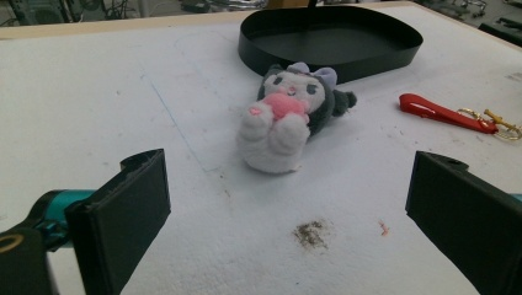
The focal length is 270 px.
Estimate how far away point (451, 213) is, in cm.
7.7
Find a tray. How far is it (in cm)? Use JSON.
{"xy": [350, 39], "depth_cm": 42.6}
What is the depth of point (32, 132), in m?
0.21
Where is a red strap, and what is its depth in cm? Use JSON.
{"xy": [415, 105], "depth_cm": 29.5}
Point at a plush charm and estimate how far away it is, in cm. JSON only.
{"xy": [294, 107], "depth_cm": 18.7}
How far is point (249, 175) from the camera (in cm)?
20.8
